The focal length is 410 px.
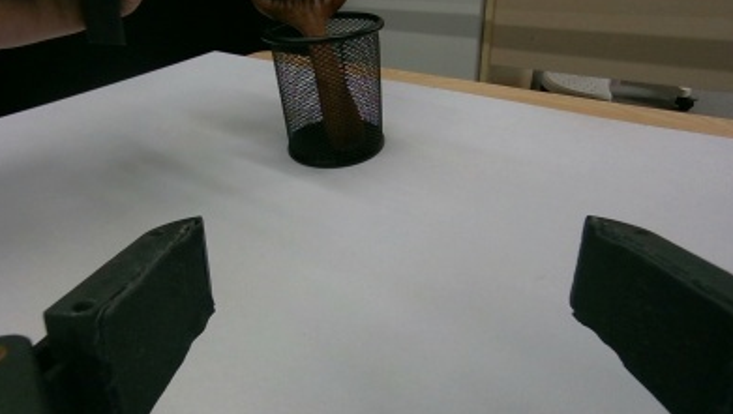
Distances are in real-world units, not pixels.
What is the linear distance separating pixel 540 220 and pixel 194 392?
0.212 m

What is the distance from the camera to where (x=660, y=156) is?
0.306 m

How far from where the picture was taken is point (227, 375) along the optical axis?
0.583ft

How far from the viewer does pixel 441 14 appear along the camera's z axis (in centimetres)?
145.4

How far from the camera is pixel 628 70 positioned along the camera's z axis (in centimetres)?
123.3

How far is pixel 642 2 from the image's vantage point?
1129mm

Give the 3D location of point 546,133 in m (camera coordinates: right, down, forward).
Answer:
(0.152, -0.062, 0.347)

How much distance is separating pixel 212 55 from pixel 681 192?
25.20 inches

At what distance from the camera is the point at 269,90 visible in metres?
0.486

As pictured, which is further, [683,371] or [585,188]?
[585,188]

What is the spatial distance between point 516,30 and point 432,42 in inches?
11.99

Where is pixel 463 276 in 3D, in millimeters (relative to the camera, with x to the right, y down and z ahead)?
(52, 37, 219)

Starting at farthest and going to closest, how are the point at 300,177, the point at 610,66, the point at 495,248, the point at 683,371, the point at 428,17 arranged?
the point at 428,17 > the point at 610,66 > the point at 300,177 > the point at 495,248 > the point at 683,371

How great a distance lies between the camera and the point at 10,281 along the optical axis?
23.5 cm

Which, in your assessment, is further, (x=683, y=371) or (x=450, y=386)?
(x=450, y=386)

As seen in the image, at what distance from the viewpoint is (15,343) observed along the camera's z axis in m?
0.056

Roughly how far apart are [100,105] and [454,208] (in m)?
0.454

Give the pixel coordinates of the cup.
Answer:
(329, 87)
